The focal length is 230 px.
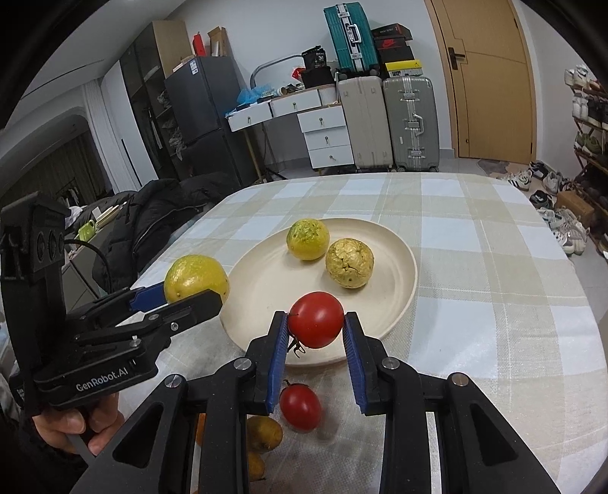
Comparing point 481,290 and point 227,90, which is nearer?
point 481,290

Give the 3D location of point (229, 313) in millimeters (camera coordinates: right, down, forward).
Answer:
(-84, 49, 216)

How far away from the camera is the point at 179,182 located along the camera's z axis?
0.808 metres

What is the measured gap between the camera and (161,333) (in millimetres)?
100

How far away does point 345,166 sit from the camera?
1.825 m

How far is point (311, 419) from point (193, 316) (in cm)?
9.8

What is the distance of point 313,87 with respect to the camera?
4.520 ft

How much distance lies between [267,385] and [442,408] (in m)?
0.060

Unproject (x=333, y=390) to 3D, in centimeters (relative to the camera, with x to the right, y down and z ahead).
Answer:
(1.4, 9.4, 15.5)

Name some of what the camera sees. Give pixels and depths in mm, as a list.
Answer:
- tomato (315, 318): 107 mm

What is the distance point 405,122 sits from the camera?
131.4cm

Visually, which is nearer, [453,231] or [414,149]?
[453,231]

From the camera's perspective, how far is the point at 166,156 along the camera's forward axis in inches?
82.08

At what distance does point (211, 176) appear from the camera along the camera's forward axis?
3.032 feet

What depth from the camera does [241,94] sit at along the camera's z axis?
65.15 inches

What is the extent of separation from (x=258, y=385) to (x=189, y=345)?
7.84 inches

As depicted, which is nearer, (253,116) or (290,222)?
(290,222)

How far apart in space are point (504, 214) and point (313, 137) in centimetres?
169.8
